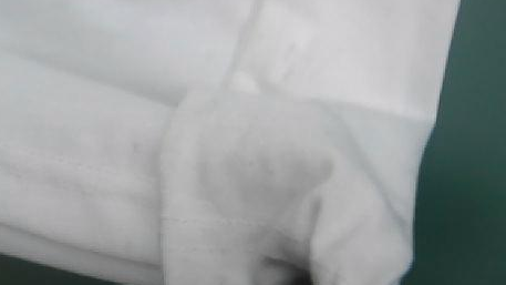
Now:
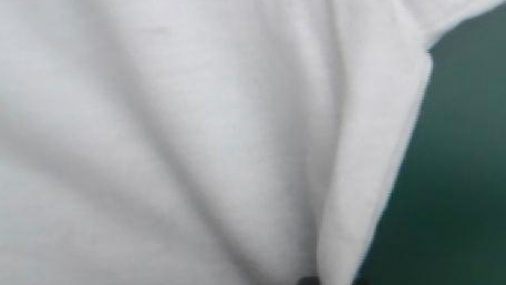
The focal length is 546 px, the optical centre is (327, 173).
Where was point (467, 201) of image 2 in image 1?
[457, 168]
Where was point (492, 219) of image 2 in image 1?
[478, 182]
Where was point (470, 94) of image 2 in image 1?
[451, 80]
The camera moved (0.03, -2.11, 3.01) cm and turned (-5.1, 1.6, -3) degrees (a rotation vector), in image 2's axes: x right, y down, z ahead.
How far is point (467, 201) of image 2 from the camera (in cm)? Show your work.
Match in image 1: (457, 168)
Lens distortion: small
Corrected for the turn = (457, 168) rotated by (5.1, -1.6, 3) degrees = (443, 126)
Disparity in y = 126 - 201 = -75 px
Pixels from centre = 126 - 173 = -47 px
Depth = (focal length · move down - pixels from centre · move ahead) / disparity = (546 · (-2.11) - (-47) · 3.01) / (-75) = (-1152.06 - (-141.47)) / (-75) = -1010.59 / (-75) = 13.5 cm
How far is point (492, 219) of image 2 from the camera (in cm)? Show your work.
Match in image 1: (478, 182)
Lens distortion: small
Corrected for the turn = (478, 182) rotated by (5.1, -1.6, 3) degrees = (463, 141)
Disparity in y = 141 - 219 = -78 px
Pixels from centre = 141 - 173 = -32 px
Depth = (focal length · move down - pixels from centre · move ahead) / disparity = (546 · (-2.11) - (-32) · 3.01) / (-78) = (-1152.06 - (-96.32)) / (-78) = -1055.74 / (-78) = 13.5 cm
